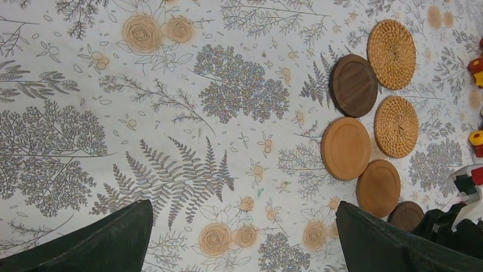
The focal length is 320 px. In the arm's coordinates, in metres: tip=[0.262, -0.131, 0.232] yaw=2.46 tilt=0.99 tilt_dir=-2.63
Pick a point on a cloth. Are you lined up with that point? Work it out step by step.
Cloth: at (244, 208)
Going straight down, the gripper lands at: (150, 189)
Gap right in the picture ≈ 0.113 m
Gap up in the picture ≈ -0.025 m
Picture right, in the arm's axes = (cos(yaw), sin(yaw)) = (cos(2.46), sin(2.46)) = (-0.777, 0.630)
Picture up, in the arm's axes = (-sin(yaw), cos(yaw)) = (-0.630, -0.777)
Move = gap right × picture right + gap up × picture up = 0.113 × (-0.777, 0.630) + (-0.025) × (-0.630, -0.777) = (-0.072, 0.091) m
Goal = tip + move = (0.262, -0.131) + (-0.072, 0.091) = (0.190, -0.040) m
Distance to move = √((-0.072)² + 0.091²) = 0.116 m
Lined up (within 0.02 m)? 0.116 ≥ 0.02, so no
